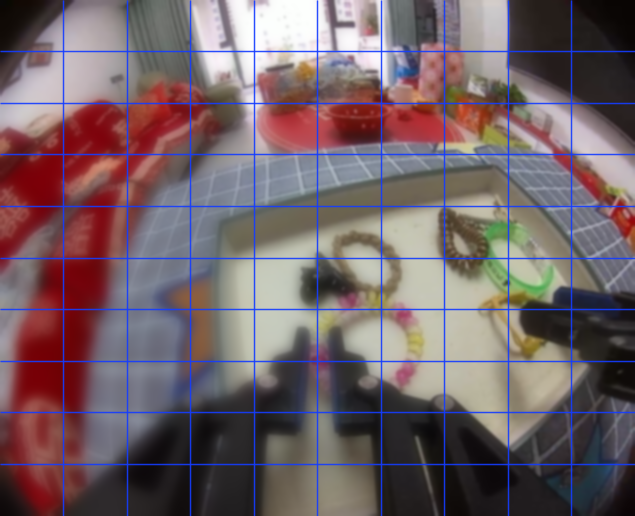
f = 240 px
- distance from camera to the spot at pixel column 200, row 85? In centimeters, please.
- 202.3 centimeters.
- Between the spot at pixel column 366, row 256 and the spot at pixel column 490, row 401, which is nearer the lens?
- The spot at pixel column 490, row 401.
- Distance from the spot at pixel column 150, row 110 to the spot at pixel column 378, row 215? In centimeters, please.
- 200.6 centimeters.
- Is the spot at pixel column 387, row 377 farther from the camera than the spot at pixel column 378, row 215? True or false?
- False.
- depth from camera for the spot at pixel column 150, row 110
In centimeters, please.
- 119.1 centimeters.
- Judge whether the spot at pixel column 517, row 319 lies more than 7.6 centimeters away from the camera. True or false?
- True.
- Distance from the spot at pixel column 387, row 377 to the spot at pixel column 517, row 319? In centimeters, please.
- 10.9 centimeters.
